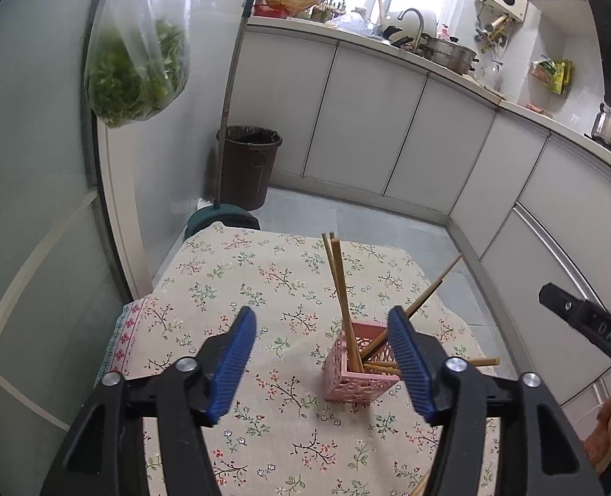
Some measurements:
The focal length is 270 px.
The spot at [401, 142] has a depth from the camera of 110.9 centimetres.
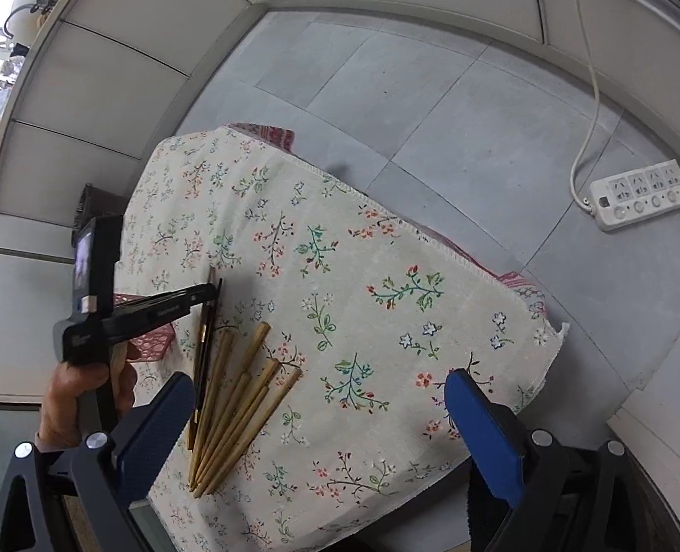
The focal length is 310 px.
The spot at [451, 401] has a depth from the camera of 10.7 centimetres.
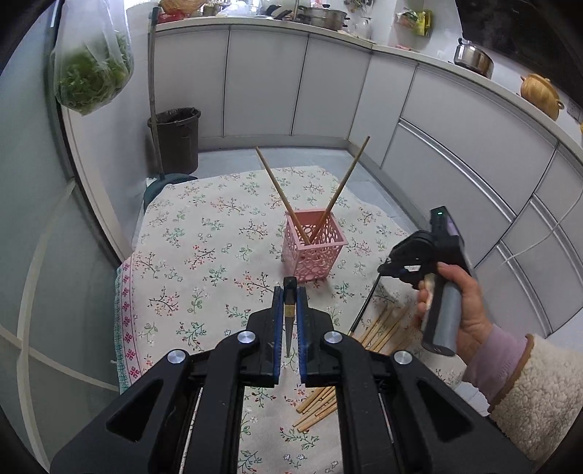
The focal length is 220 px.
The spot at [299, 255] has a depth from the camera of 31.3 centimetres.
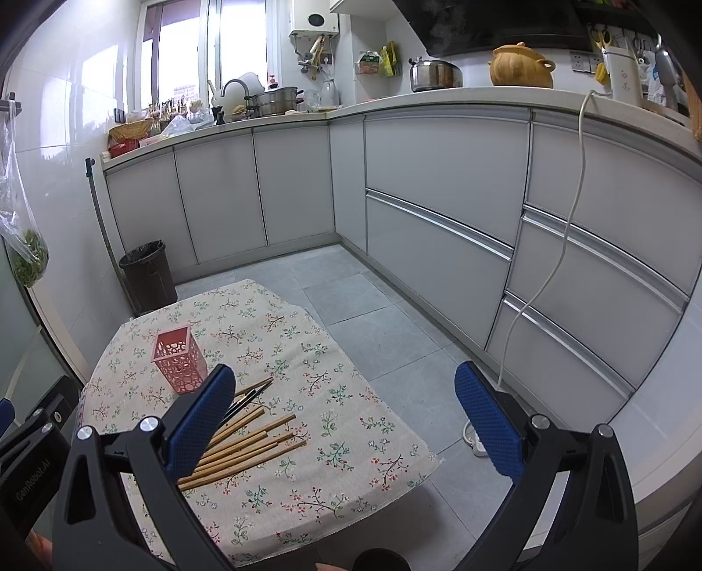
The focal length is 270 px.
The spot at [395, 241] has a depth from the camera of 102.8 centimetres.
